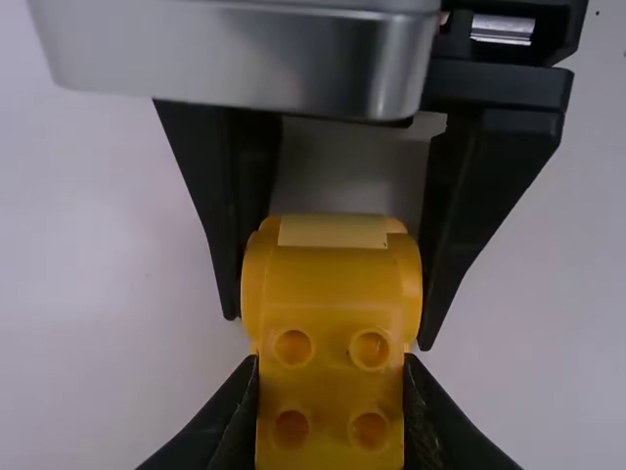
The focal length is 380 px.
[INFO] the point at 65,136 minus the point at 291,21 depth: 11.4 cm
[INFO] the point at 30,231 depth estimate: 15.3 cm
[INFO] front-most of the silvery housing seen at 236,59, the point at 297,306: the silvery housing seen at 236,59
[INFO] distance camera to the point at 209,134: 9.9 cm
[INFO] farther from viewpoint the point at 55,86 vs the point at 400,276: the point at 55,86
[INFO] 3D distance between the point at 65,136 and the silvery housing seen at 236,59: 15.0 cm
